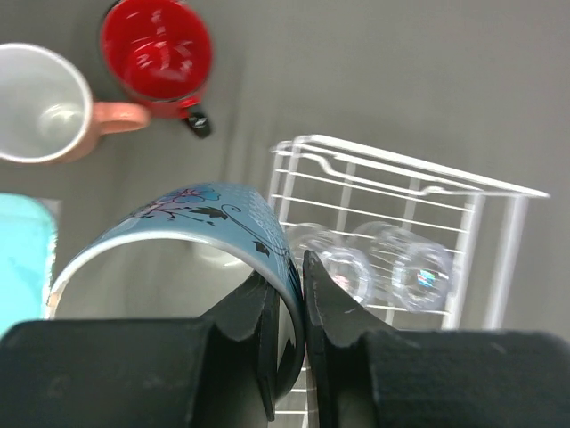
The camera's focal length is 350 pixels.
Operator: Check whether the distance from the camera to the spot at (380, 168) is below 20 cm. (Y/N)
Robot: N
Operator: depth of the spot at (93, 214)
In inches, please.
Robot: 13.7
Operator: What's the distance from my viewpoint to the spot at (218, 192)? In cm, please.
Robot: 14.8
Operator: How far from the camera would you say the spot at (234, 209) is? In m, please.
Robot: 0.132
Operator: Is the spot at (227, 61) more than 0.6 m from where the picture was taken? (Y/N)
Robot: N
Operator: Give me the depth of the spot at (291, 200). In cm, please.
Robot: 40.7
